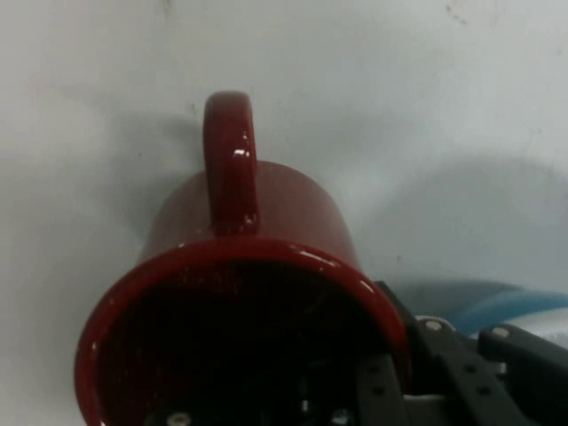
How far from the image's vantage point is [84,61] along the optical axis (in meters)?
0.223

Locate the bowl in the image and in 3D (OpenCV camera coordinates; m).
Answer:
(510, 306), at (0.095, 0.040, 0.227)

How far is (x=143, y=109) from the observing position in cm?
22.9

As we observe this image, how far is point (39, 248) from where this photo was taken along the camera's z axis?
9.75 inches

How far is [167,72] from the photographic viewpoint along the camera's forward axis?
0.224 m

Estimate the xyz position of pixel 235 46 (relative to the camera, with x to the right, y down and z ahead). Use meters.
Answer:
(-0.020, -0.068, 0.221)

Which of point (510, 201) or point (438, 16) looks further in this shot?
point (510, 201)

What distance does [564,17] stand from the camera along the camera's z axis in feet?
0.714

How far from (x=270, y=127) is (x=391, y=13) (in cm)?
6.7

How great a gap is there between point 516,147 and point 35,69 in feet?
0.674

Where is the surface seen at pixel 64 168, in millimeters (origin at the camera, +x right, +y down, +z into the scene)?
(-96, -20, 236)

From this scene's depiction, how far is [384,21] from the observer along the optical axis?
21.9 centimetres

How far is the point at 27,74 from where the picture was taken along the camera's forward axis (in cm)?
22.5

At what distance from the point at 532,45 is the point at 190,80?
0.462 feet

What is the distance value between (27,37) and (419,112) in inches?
6.48

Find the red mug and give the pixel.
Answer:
(244, 294)

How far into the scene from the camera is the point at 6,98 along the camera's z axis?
0.228m

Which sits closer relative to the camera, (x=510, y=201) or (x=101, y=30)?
(x=101, y=30)
